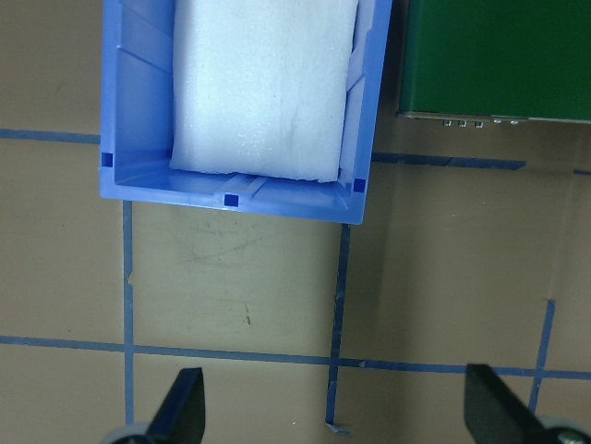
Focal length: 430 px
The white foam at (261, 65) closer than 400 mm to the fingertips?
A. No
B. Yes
B
